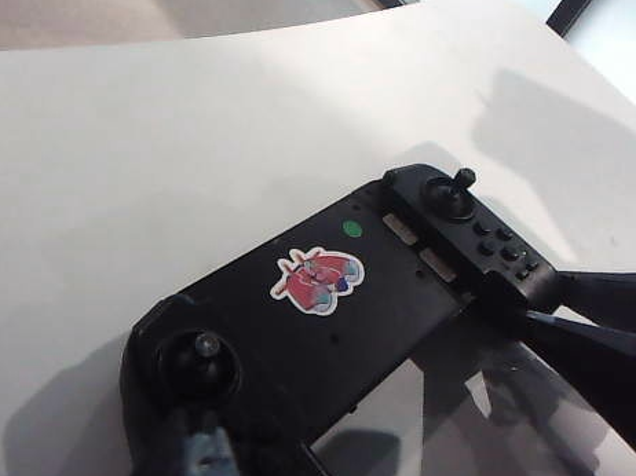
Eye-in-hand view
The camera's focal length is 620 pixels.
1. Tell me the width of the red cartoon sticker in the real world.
In reality, the red cartoon sticker is 35 mm wide.
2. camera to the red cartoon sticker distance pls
The z-distance from the camera to the red cartoon sticker is 296 mm.
